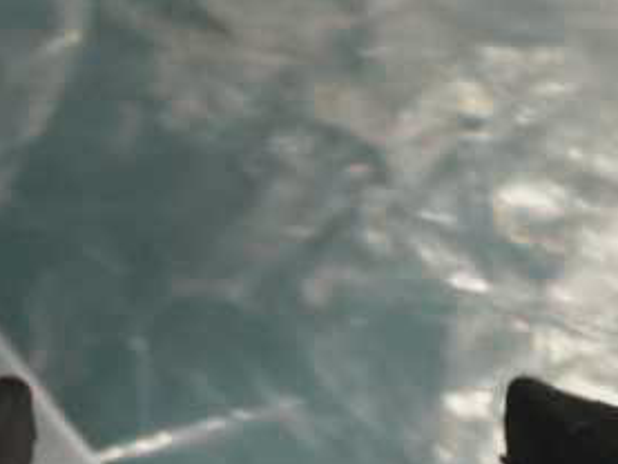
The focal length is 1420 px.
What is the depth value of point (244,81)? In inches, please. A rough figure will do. About 9 in from the camera.
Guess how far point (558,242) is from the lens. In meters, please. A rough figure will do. 0.25 m from the camera.
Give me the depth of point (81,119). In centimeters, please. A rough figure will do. Maybe 21 cm.
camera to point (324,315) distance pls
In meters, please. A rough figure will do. Close to 0.23 m.
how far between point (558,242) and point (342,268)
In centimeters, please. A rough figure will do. roughly 4 cm
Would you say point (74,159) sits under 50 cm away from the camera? Yep
